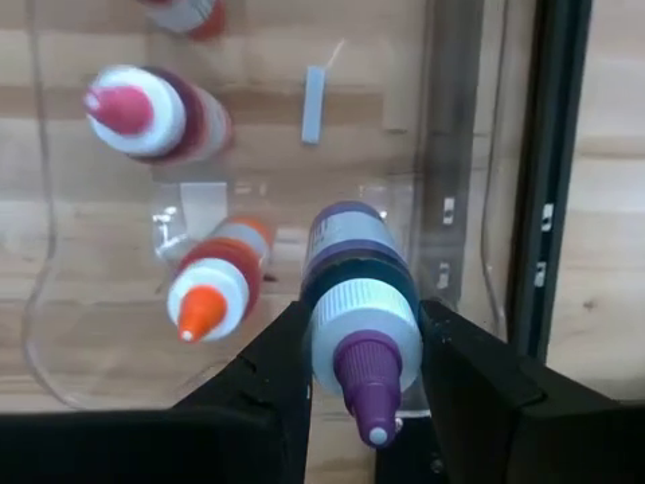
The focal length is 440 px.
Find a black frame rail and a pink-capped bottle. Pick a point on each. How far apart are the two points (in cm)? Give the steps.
Black frame rail: at (558, 176), depth ≈ 23.6 cm
Pink-capped bottle: at (148, 114), depth ≈ 13.8 cm
Gap in the image plane ≈ 18.2 cm
Depth gap = 23.6 - 13.8 = 9.8 cm
Distance = sqrt(gap in the image plane^2 + depth gap^2) = sqrt(18.2^2 + 9.8^2) = 20.7 cm
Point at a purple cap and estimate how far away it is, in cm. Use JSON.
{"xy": [370, 369], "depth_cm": 8.4}
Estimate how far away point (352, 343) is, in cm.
9.0
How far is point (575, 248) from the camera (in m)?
0.26
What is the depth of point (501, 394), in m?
0.06
